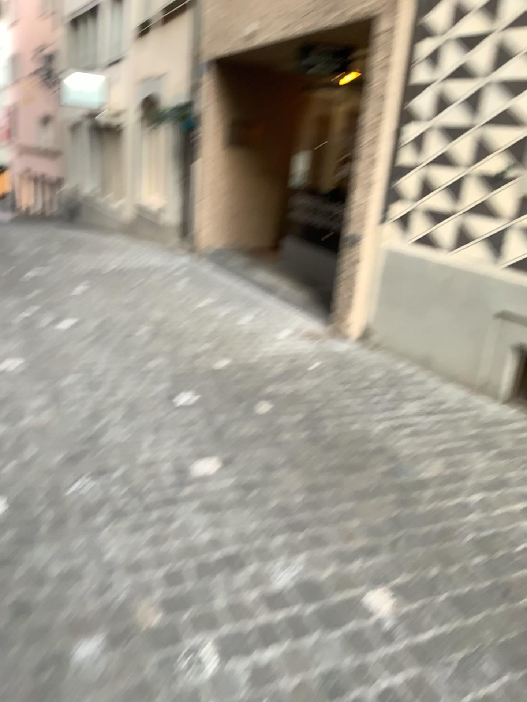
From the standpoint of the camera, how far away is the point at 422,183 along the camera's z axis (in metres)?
4.00

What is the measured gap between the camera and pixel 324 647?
1708 millimetres

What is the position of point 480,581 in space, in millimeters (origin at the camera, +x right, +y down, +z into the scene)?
(748, 807, 2035)

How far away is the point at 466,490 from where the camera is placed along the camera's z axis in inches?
102

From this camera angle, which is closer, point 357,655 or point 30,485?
point 357,655

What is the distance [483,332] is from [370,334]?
3.63ft

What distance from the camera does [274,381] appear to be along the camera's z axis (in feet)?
12.5

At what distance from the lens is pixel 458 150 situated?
3.72 metres

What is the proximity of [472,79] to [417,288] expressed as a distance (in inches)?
52.9

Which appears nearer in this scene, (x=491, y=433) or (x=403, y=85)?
(x=491, y=433)

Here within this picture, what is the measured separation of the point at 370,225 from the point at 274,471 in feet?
7.93

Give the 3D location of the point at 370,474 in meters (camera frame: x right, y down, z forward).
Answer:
(0.49, 0.58, 2.69)

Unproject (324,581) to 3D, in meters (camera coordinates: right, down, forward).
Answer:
(0.20, 0.78, 1.97)

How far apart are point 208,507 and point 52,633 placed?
2.58ft

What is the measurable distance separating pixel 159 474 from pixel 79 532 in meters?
0.49

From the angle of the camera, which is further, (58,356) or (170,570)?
(58,356)

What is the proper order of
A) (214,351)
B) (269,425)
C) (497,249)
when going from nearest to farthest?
(269,425)
(497,249)
(214,351)

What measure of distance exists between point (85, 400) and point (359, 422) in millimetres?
1538

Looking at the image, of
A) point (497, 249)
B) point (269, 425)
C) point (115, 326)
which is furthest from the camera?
point (115, 326)

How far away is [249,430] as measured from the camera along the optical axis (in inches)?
120

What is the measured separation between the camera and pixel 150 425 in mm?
3037

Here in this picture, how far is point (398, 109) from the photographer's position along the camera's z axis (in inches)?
162

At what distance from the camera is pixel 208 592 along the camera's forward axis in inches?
74.7
